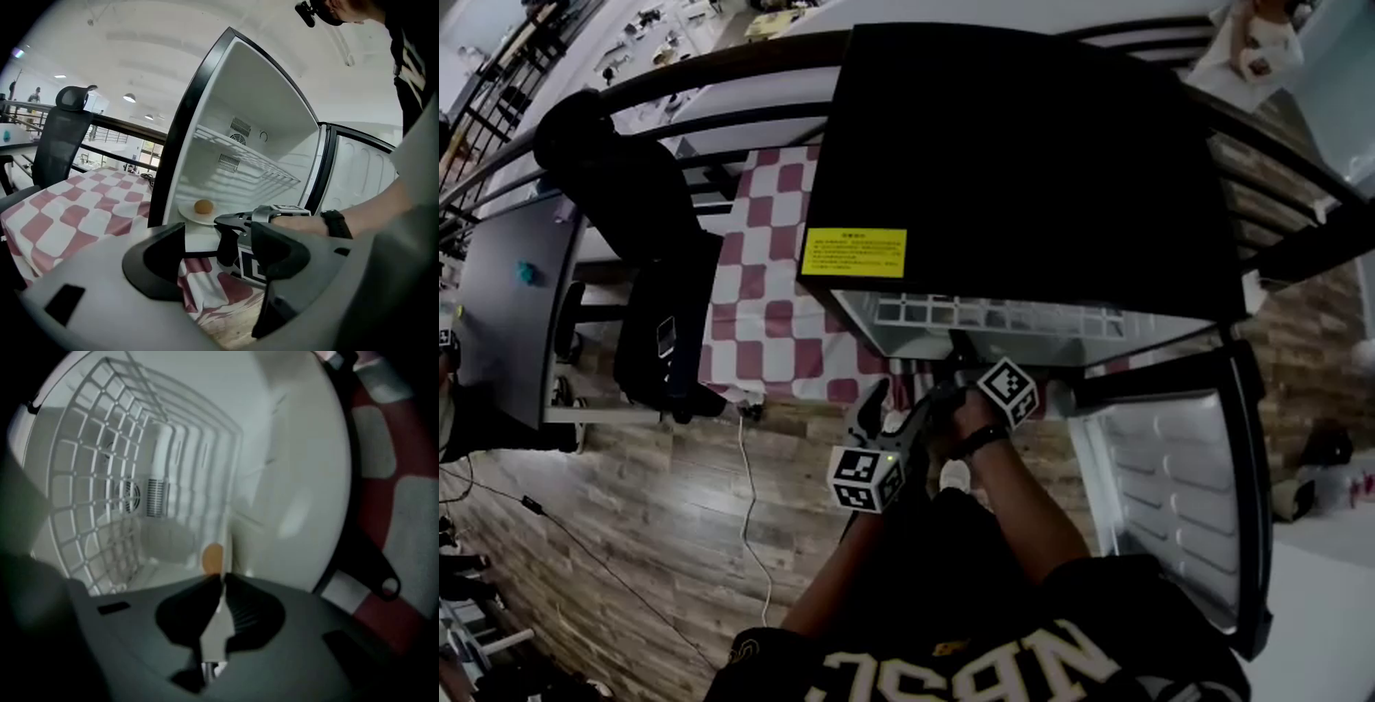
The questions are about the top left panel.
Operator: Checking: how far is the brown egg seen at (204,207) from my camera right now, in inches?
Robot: 11.2 in.
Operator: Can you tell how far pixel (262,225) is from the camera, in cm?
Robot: 7.4 cm.
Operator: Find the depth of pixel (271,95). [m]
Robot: 0.223 m.
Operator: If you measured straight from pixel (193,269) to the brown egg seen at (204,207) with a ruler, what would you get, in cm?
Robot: 15.8 cm.
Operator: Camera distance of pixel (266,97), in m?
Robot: 0.234 m.
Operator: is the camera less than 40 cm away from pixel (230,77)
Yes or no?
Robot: Yes.
